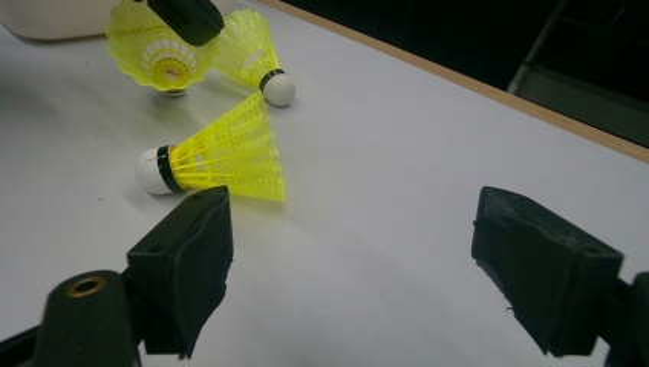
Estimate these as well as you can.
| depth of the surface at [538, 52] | 137.6 cm. |
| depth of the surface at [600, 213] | 24.0 cm. |
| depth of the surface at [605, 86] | 134.3 cm. |
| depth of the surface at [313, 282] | 16.5 cm. |
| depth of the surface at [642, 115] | 128.9 cm. |
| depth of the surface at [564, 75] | 138.4 cm. |
